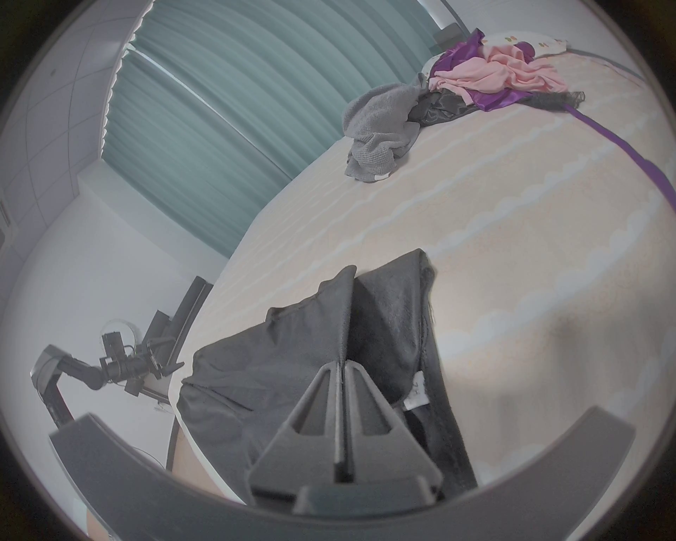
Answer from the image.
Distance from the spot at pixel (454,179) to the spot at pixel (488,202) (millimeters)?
58 mm
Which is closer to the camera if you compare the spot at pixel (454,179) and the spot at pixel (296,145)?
the spot at pixel (454,179)
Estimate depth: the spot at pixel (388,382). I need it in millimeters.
96 mm
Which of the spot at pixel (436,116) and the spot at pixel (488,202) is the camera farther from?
the spot at pixel (436,116)
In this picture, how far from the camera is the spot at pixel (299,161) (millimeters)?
1356 mm
